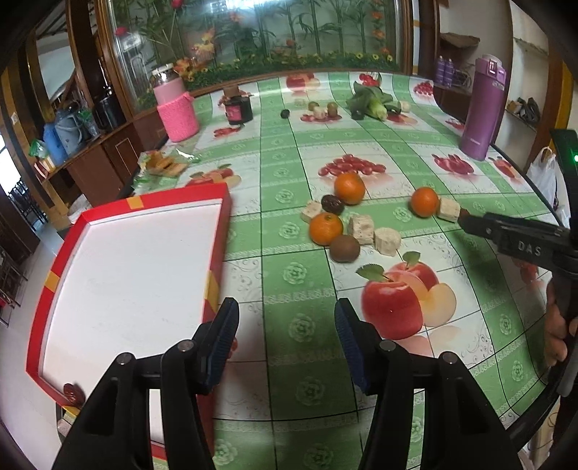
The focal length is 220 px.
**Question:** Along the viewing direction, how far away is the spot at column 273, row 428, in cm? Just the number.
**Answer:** 11.1

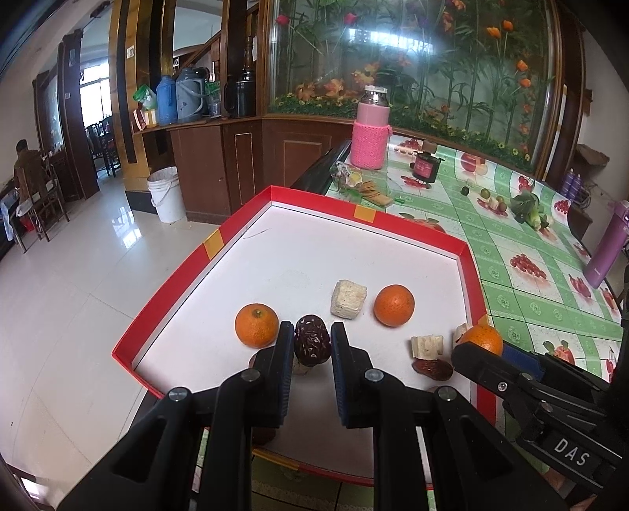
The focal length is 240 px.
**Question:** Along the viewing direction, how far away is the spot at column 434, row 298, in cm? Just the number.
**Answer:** 21.4

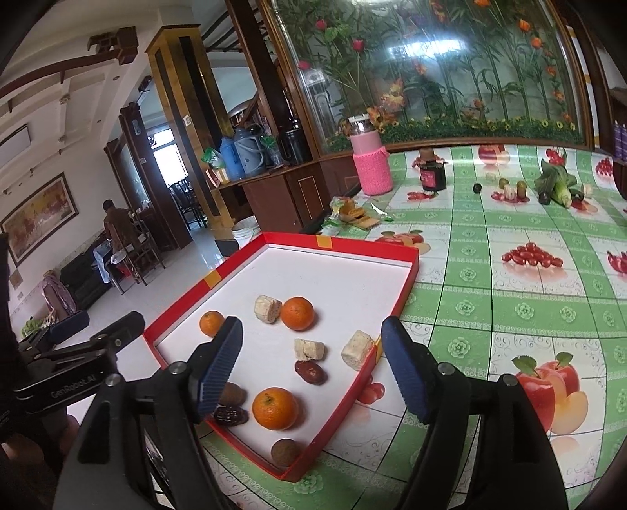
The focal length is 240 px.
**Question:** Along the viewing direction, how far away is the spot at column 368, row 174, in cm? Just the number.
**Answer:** 50.0

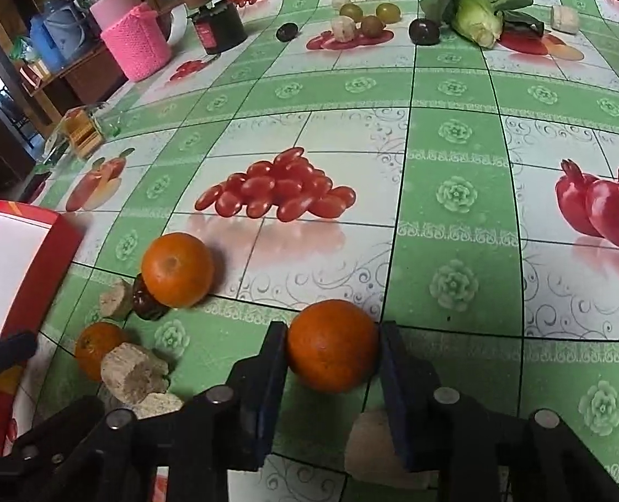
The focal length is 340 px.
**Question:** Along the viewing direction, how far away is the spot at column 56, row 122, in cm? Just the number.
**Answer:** 157.7

